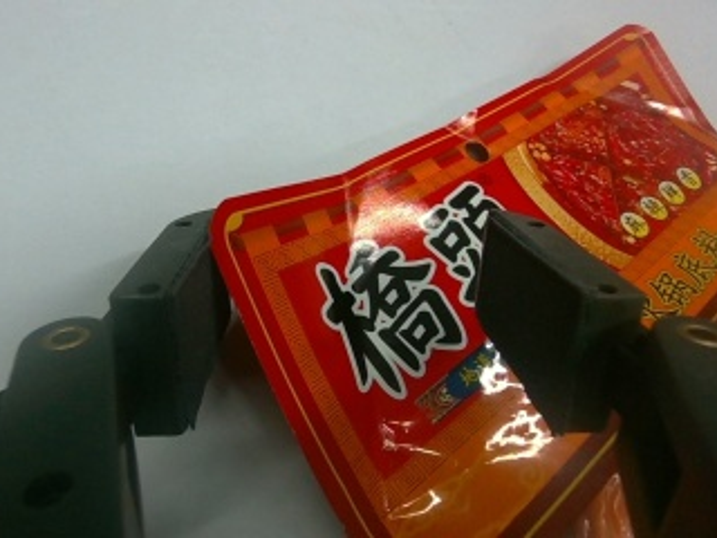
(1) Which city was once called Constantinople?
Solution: Istanbul was once called Constantinople.
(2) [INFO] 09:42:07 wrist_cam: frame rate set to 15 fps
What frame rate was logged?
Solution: 15 fps
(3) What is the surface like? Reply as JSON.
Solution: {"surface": "plain, whitish"}
(4) From where the camera stands, is the white table near (75, 110) or the red-orange sauce packet near (426, 465) closer?
Solution: the red-orange sauce packet
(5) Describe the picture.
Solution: Two dark gripper fingers are positioned around a shiny packet with large Chinese characters, against a plain pale surface.
(6) Report the point-to-point distance between the white table near (75, 110) and the red-orange sauce packet near (426, 465).
Solution: ~12.1cm
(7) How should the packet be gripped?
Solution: Gently, without puncturing it
